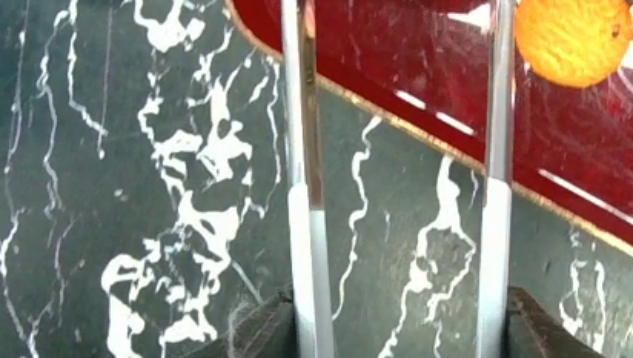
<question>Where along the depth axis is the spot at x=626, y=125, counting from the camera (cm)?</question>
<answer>23.6cm.</answer>
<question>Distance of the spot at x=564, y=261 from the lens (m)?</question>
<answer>0.252m.</answer>
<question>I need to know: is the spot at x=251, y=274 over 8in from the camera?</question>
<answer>Yep.</answer>
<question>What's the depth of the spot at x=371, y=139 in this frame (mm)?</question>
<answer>271mm.</answer>
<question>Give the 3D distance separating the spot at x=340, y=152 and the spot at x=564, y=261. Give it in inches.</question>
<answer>4.0in.</answer>
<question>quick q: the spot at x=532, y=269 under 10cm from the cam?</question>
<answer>Nope.</answer>
